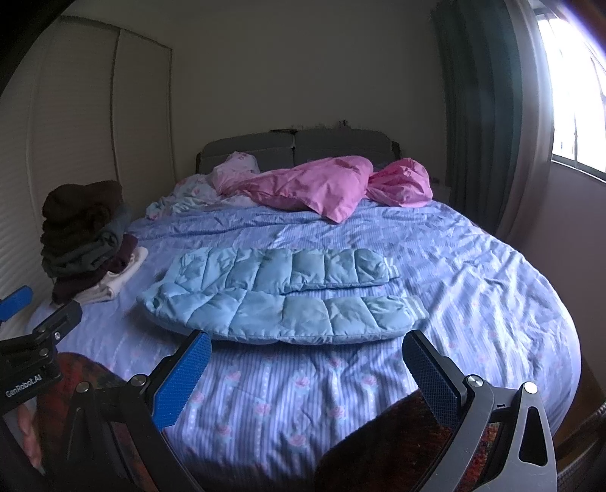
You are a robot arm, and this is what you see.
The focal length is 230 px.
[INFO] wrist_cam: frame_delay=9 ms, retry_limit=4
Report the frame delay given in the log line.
9 ms
Judging from the image, how far is the point at (289, 245) from the point at (169, 95), in inches? Tell me briefly.
About 100.0 in.
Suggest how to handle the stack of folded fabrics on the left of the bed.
Support it from underneath and keep it level.
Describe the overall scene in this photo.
A bedroom is seen from behind a pair of black gripper arms with blue pads, facing a bed with a grey headboard and a blue striped, floral sheet. A light blue quilted garment lies flat on the bed, with a stack of dark and pale folded fabrics to the left and pink bedding near the headboard. Daylight comes in through a window on the right, beside a long curtain.
what is the distance from camera to the point at (203, 89) minus the distance to the light blue quilted pants near (280, 299)
Use inches. Tell me briefly.
Approximately 53.9 in.
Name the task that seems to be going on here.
Folding clothes on a bed.
